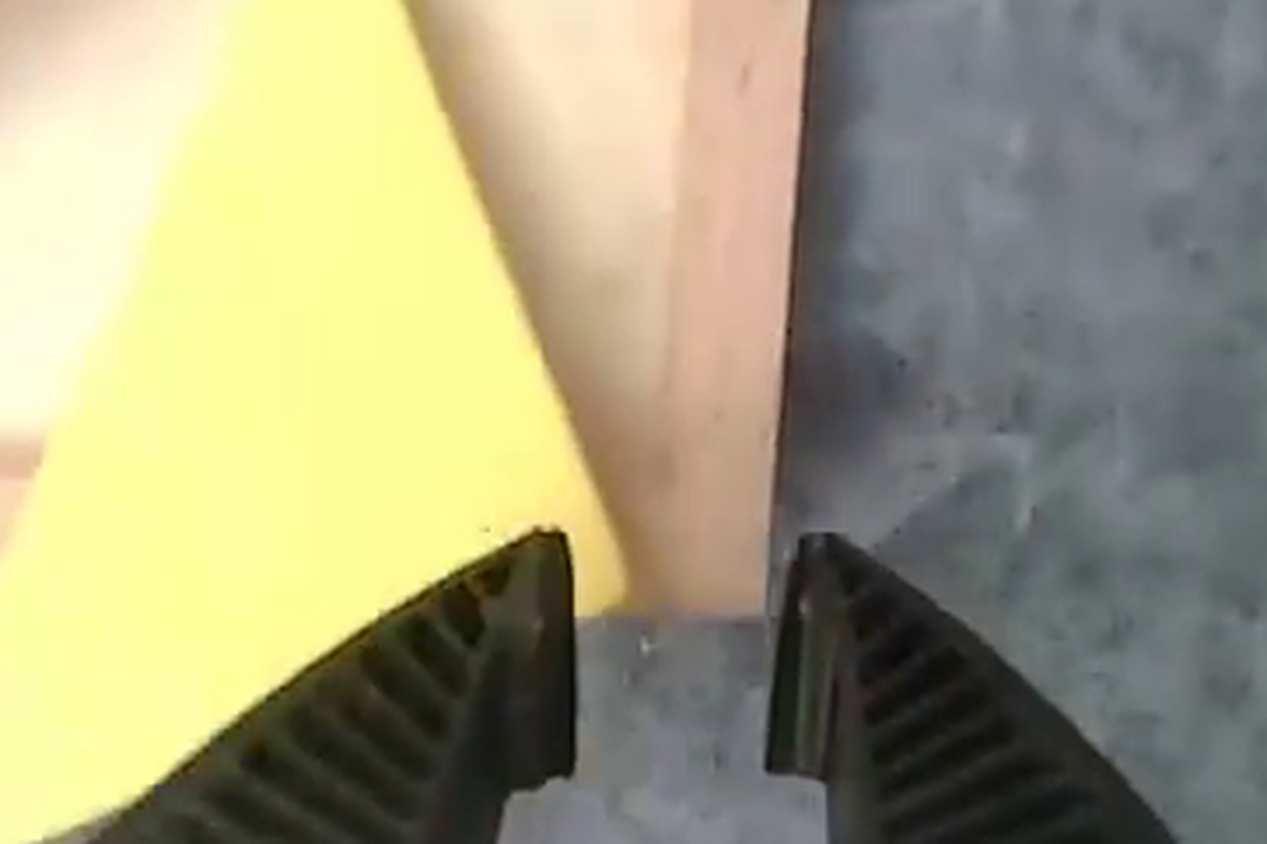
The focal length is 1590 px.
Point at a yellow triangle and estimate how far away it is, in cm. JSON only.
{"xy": [313, 422], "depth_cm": 14.4}
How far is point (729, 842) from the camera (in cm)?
15.4
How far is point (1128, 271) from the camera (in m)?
0.15
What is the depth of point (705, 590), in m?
0.14
